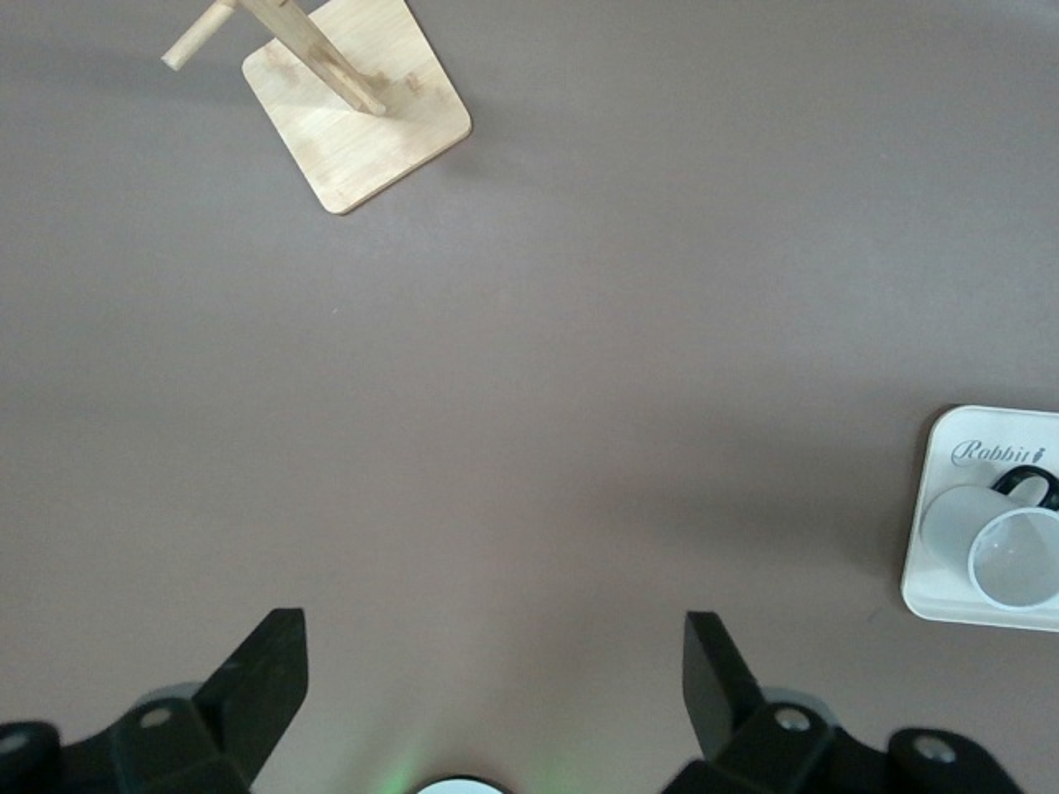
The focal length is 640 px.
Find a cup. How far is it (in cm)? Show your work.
Pixel: (998, 541)
Edges: (990, 488), (990, 602)
Size in pixels = 602 - 488 = 114 px
Real size: about 10.6 cm
Depth = focal length * real size / size in pixels = 640 * 10.6 / 114 = 59.5 cm
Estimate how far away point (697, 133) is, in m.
0.589
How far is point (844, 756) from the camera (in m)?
0.102
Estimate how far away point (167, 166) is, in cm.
61.3
